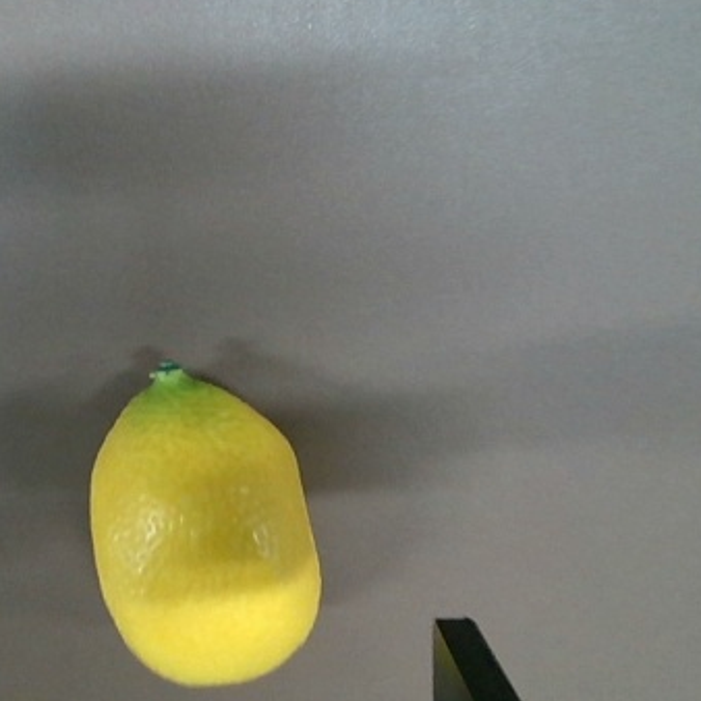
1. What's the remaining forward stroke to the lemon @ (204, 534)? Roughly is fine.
3 centimeters.
